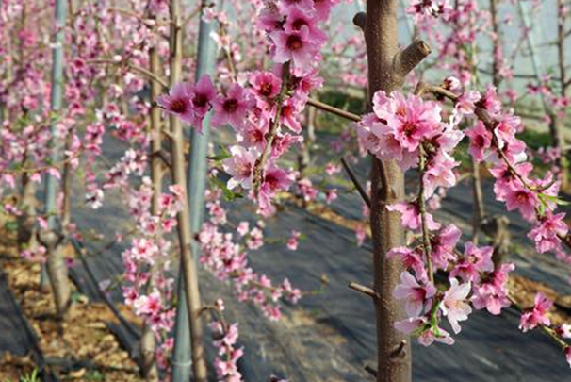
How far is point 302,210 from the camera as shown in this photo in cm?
907

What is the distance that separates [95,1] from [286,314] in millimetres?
3583

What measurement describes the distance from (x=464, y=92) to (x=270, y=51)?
0.43 m

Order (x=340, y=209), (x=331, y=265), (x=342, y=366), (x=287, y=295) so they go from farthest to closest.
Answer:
(x=340, y=209) > (x=331, y=265) > (x=287, y=295) > (x=342, y=366)

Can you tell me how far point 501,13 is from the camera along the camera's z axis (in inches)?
521

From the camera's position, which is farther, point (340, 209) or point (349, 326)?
point (340, 209)

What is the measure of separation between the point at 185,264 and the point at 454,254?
5.32ft

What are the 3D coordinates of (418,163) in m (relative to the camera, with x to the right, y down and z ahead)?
(0.25, -0.05, 1.03)

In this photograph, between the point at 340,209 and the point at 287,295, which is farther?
the point at 340,209

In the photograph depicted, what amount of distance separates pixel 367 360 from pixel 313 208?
455 cm

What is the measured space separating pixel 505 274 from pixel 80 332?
4.84m

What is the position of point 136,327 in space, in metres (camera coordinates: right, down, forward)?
(-1.49, 1.36, 5.36)

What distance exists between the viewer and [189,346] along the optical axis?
104 inches

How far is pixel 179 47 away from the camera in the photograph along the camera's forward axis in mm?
2914

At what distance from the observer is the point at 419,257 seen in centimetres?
111

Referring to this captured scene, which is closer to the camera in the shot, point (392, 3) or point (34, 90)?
point (392, 3)

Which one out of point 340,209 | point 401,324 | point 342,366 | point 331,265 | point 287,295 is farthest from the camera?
point 340,209

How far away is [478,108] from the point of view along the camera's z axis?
3.85ft

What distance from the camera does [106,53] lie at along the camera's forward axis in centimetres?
429

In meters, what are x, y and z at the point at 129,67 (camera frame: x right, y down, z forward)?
(-0.84, -0.67, 2.95)

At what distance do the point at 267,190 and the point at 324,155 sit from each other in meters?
12.2

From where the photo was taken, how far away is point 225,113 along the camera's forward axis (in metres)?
1.16

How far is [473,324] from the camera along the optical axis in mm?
5666
